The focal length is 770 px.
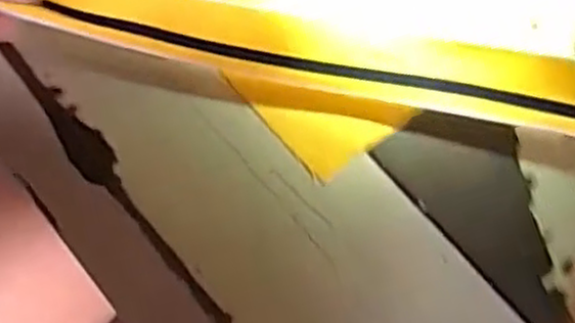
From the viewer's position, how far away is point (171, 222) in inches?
12.72

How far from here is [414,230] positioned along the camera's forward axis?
325 millimetres

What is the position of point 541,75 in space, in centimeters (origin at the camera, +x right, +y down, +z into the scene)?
(10.2, -3.5, 31.1)

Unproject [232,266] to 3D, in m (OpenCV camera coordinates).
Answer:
(-0.023, 0.043, 0.318)

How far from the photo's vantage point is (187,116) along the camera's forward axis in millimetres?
339

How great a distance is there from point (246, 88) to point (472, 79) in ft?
0.312

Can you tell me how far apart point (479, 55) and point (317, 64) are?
0.066 meters

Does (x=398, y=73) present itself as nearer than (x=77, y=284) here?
Yes

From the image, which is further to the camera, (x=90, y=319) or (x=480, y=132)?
(x=90, y=319)

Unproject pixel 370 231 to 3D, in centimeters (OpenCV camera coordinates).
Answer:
(3.5, 2.9, 32.6)

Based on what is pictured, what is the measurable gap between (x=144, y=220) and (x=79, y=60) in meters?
0.079

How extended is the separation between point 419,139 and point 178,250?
4.58 inches

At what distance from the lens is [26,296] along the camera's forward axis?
448mm

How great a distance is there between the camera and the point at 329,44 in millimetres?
317

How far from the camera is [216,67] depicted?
329mm

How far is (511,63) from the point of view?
1.024 feet

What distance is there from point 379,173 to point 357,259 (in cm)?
3.8

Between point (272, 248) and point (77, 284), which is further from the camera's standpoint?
point (77, 284)

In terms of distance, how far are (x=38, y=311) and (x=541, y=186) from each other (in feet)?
0.958

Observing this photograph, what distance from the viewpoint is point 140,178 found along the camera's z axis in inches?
13.03

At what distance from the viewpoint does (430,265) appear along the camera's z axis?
1.053 feet
